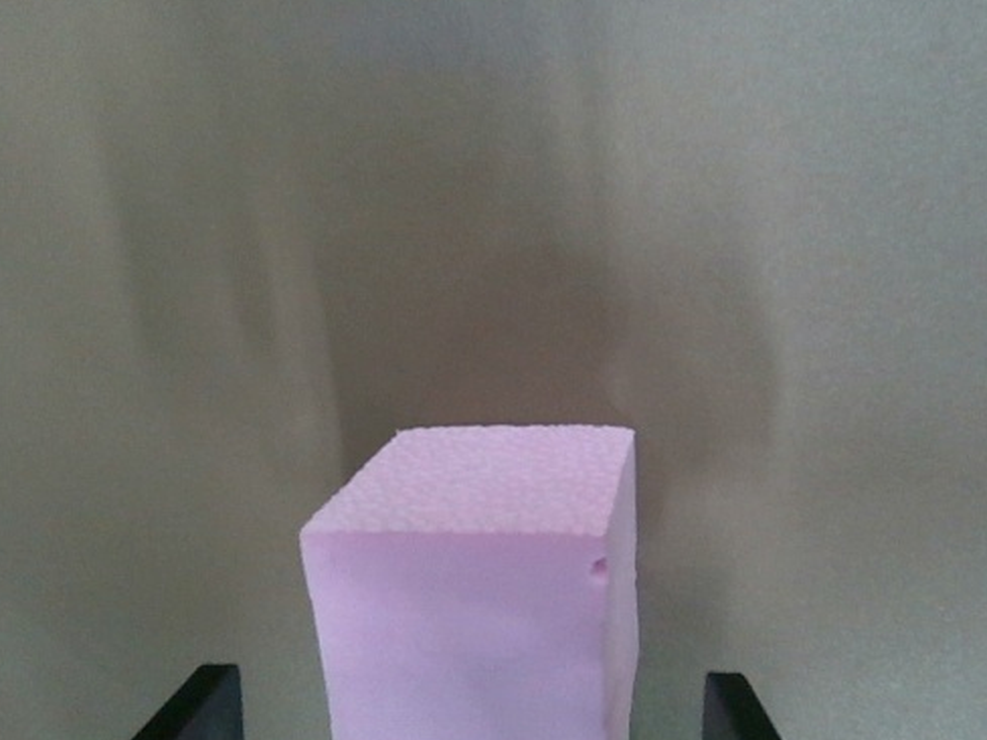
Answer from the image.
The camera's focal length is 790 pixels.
how far up or down should you move the gripper, in its own frame, to line up on the pink block? A rough figure will do. Up 4 cm
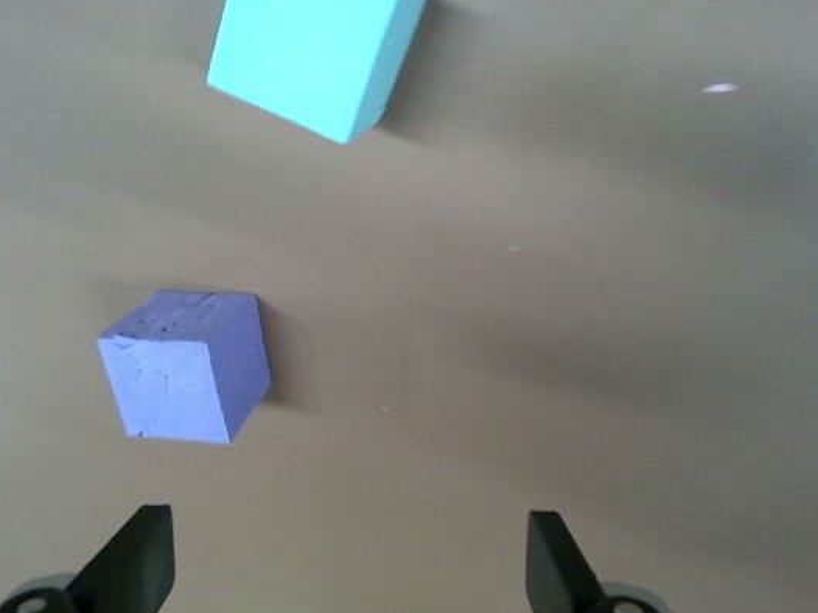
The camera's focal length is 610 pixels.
how far up or down should you move the gripper, in its own frame, to line up on the purple block? A rough figure will do. Up 3 cm
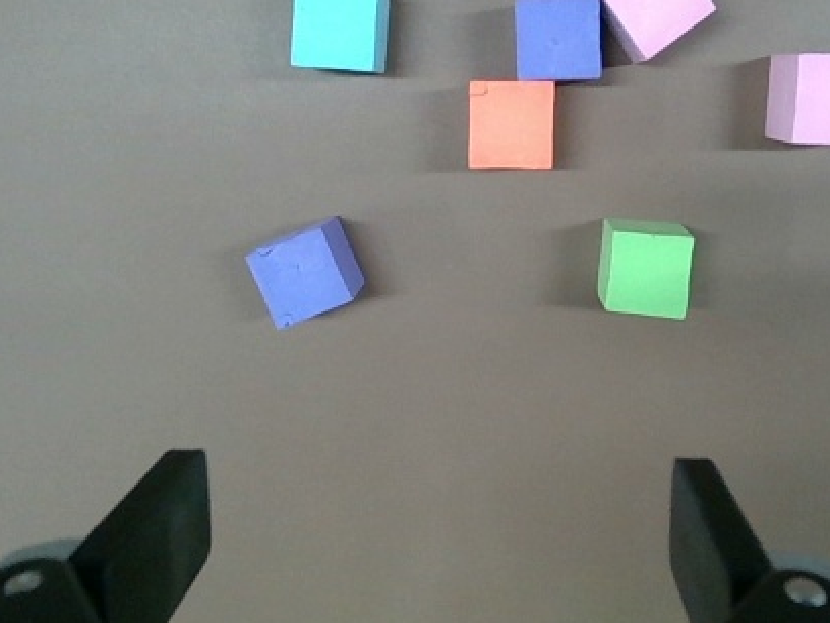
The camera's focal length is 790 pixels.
how far up or down should you move the gripper, in its own frame, to line up on the orange block seen at (513, 115)? A rough figure will do. Up 9 cm
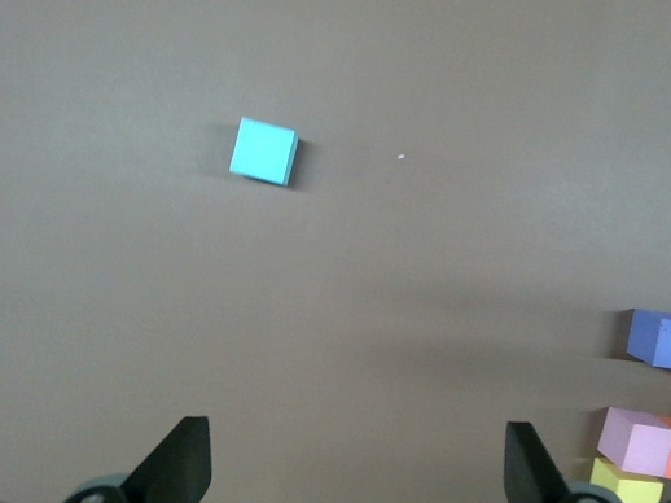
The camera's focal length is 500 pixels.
how far up or down should you move the gripper, in its own frame, to line up on the blue block seen at (266, 147)? A rough figure will do. Up 15 cm
